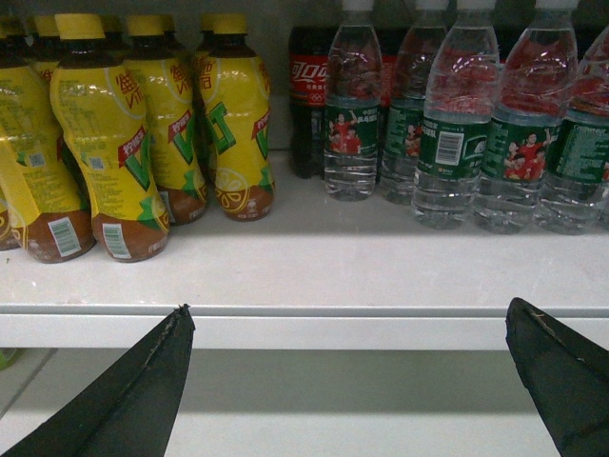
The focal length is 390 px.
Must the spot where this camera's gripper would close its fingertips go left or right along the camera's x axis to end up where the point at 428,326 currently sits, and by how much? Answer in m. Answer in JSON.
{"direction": "right", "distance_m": 0.082}

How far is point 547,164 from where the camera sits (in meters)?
0.365

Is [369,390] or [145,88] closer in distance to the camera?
[145,88]

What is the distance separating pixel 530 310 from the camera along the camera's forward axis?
3.61 inches

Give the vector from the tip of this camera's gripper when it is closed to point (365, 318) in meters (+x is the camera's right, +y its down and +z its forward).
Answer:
(0.033, 0.040, 0.200)

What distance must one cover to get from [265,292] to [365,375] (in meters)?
0.298

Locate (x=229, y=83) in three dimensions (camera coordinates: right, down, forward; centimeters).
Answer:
(-7.5, -14.0, 34.2)

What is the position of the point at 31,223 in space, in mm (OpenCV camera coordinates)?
(-243, -13, 327)

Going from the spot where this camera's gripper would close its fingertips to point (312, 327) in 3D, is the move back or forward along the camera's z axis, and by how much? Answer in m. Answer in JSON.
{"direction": "forward", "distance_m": 0.201}

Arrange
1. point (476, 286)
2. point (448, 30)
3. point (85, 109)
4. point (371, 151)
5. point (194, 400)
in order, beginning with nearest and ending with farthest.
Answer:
point (85, 109), point (476, 286), point (448, 30), point (371, 151), point (194, 400)

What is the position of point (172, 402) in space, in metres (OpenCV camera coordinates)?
(-0.032, 0.038, 0.088)

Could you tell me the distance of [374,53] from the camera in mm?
395

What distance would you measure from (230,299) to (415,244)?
0.624 feet

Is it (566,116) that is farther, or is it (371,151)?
(371,151)

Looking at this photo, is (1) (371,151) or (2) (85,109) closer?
(2) (85,109)

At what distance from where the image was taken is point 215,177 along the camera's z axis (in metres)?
0.428

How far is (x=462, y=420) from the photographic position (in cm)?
49.0

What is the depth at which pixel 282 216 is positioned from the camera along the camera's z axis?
0.436m

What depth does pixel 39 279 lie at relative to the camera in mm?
335

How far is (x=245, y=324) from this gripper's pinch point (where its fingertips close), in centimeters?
21.6

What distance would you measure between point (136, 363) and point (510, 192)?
38.3cm

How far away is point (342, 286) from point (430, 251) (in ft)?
0.345

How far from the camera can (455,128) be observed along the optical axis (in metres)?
0.352

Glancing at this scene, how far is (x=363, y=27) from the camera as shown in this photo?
0.390m

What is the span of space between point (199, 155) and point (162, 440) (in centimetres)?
37.4

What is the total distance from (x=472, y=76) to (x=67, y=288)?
39.7 centimetres

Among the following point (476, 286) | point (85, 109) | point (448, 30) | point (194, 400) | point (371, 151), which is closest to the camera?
point (85, 109)
